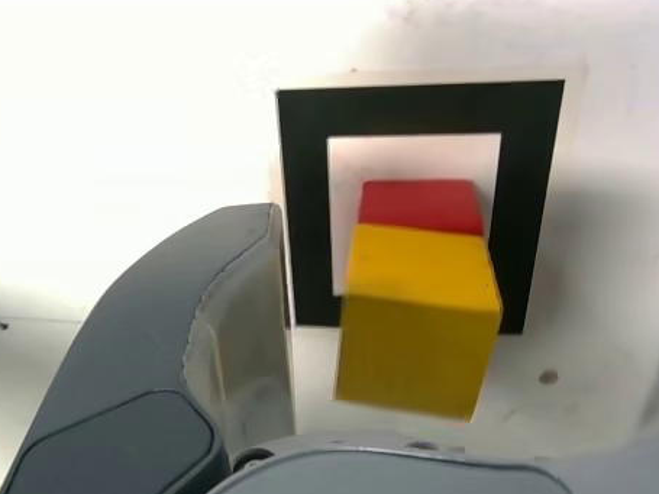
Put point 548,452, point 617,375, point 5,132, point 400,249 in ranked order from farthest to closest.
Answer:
point 548,452
point 617,375
point 5,132
point 400,249

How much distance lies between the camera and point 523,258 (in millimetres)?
229

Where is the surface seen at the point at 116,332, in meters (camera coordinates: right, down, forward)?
(-0.032, 0.013, 0.083)

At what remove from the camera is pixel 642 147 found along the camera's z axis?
204 mm

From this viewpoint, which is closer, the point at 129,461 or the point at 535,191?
the point at 129,461

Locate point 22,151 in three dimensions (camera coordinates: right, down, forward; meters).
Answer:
(-0.129, -0.040, 0.227)

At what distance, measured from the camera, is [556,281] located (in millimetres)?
232

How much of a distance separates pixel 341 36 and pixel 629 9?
0.088 m

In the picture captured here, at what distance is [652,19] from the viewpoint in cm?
18.4

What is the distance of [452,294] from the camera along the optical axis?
0.154m

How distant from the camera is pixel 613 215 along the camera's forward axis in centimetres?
21.7

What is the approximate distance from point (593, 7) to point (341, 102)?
0.083 meters

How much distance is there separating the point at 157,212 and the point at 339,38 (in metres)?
0.103

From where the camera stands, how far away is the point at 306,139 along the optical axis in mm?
213

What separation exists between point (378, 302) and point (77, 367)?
89 millimetres

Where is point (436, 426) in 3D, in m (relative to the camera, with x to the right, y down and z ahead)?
(0.052, 0.087, 0.278)

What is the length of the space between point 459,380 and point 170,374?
0.105 meters

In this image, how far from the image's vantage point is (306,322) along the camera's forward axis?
255 mm

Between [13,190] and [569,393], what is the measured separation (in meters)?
0.262

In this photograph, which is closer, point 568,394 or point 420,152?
point 420,152

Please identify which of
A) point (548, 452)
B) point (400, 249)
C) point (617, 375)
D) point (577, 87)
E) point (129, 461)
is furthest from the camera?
point (548, 452)

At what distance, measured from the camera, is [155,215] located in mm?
236
